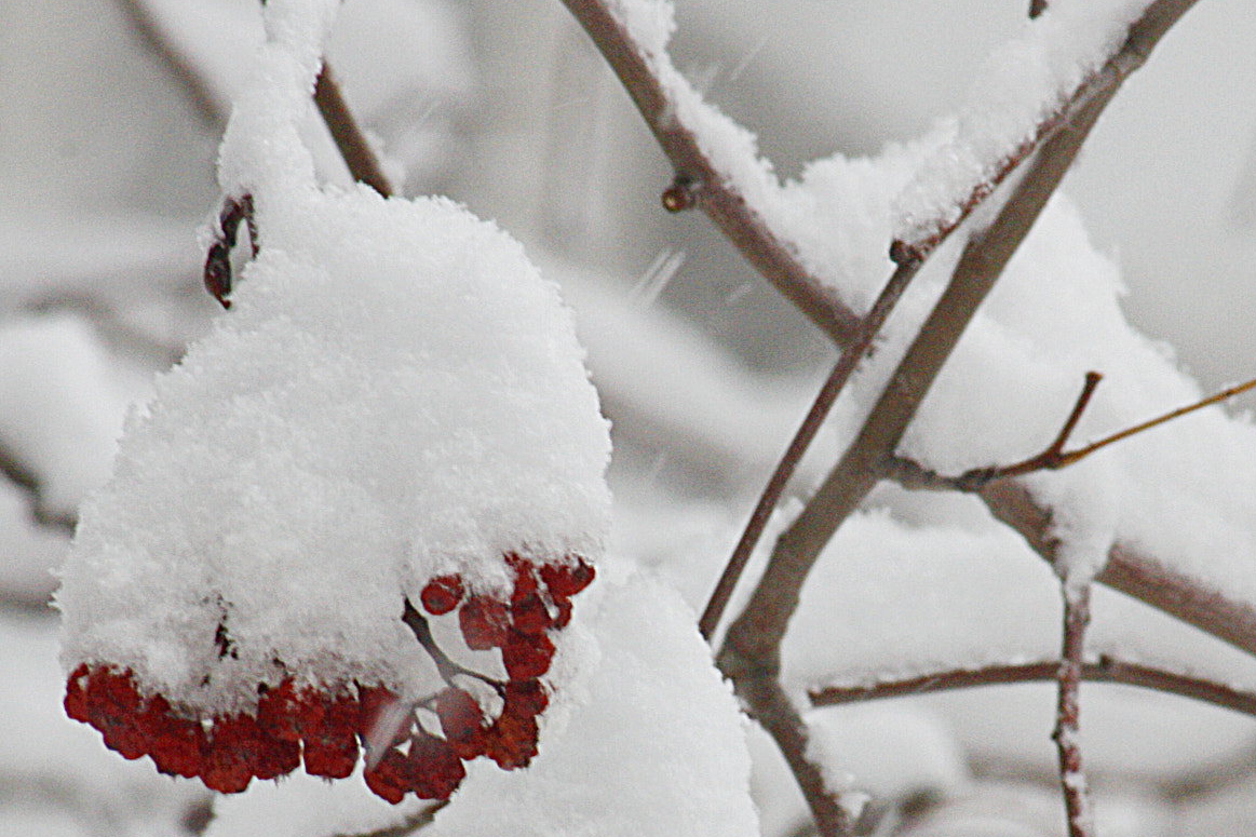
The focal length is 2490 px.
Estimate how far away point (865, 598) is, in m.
0.733
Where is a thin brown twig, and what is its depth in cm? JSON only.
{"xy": [1125, 432], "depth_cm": 51.8}
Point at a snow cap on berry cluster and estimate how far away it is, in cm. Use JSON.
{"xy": [338, 459], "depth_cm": 44.8}
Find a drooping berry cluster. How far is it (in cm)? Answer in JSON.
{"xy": [365, 711], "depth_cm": 44.7}
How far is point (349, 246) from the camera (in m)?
0.453
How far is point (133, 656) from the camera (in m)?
0.450
